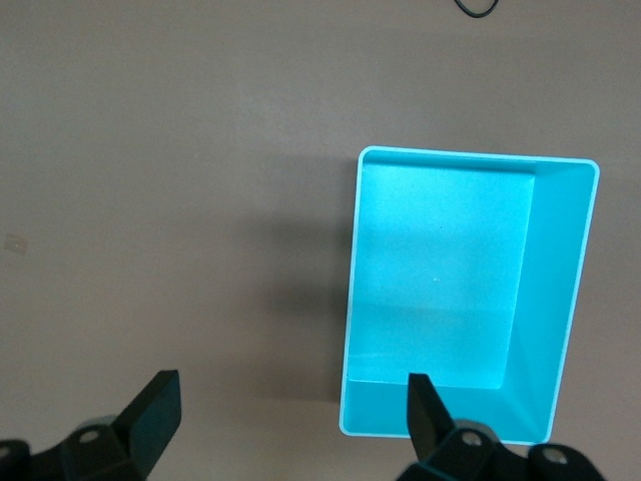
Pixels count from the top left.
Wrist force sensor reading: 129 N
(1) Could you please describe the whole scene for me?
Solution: An open, empty-looking bright blue rectangular bin sits on a plain greyish-brown surface, with a soft shadow to its left. Two black gripper fingers reach in from the bottom edge, one of them overlapping the bin's lower rim. A bit of thin black cord or loop is visible at the top edge.
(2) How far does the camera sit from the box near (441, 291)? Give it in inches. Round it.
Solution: It's roughly 20 in from the lens.
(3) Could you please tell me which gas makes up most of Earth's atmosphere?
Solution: Nitrogen makes up most of Earth's atmosphere.
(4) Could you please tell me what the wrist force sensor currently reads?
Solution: The wrist force sensor reads 129 N.
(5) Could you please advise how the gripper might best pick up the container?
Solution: Gently pinch one rim wall.
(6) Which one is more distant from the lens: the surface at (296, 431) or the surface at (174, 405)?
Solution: The surface at (296, 431).
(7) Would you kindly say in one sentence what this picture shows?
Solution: It shows a robot gripper's view from above of a bright blue open container on a plain greyish-brown surface.
